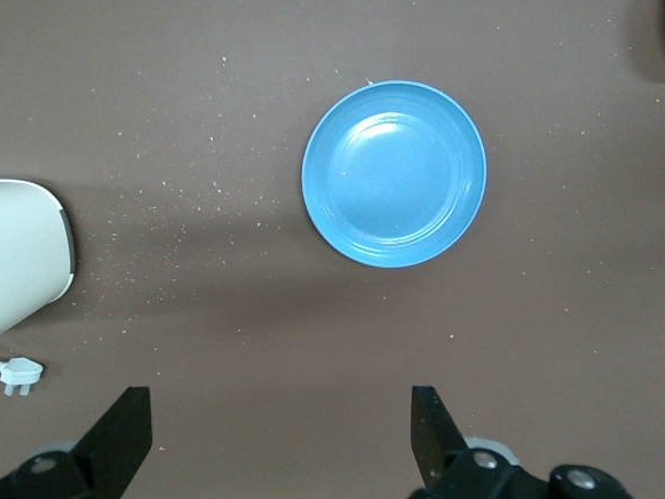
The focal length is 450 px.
gripper pushed 0.21 m where it points... still short of the blue plate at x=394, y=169?
Answer:
Yep.
In the image from the wrist camera, what shift lines the gripper up on the blue plate? I need it in m.
Answer:
Right 0.101 m, up 0.098 m.
